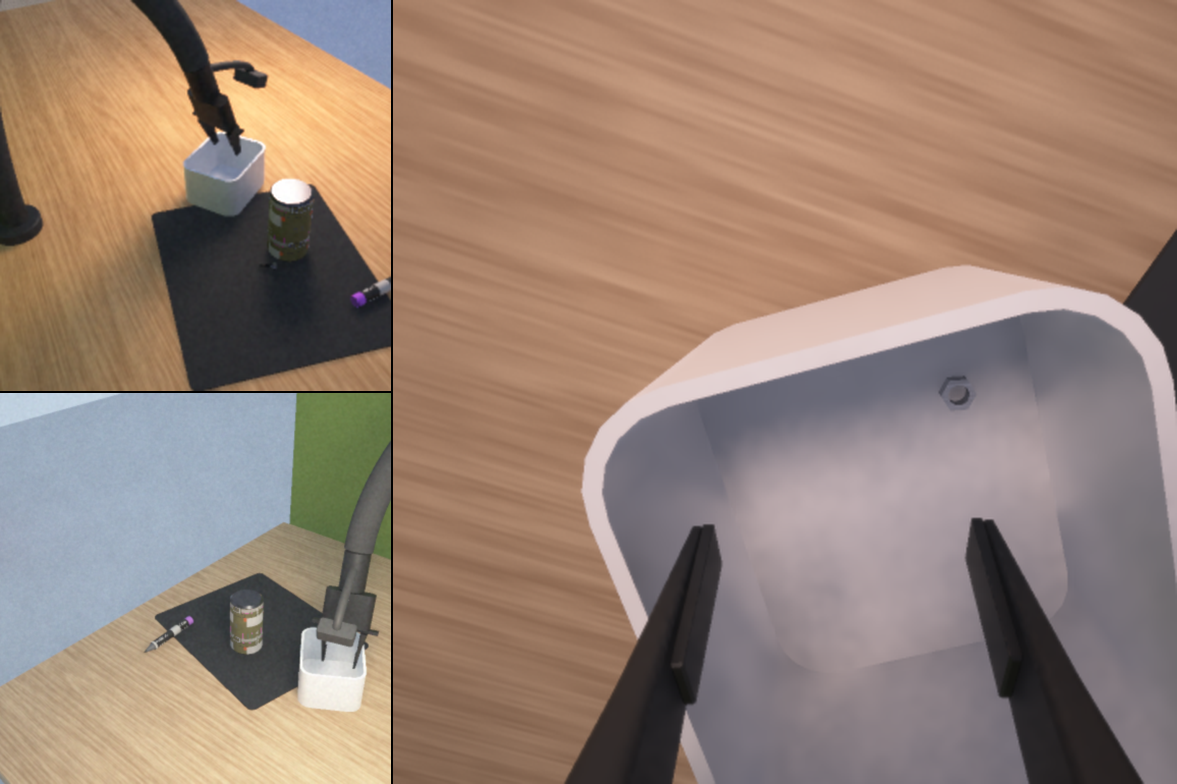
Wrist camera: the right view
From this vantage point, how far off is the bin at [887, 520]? Looks like 19.2 centimetres.
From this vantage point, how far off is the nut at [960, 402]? Looks like 17.6 centimetres.
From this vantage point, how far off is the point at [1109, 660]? Looks like 16.2 centimetres.
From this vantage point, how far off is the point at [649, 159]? Looks like 17.4 centimetres.
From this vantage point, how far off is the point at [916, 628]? Looks like 20.2 centimetres.
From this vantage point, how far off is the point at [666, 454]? Looks like 15.2 centimetres.
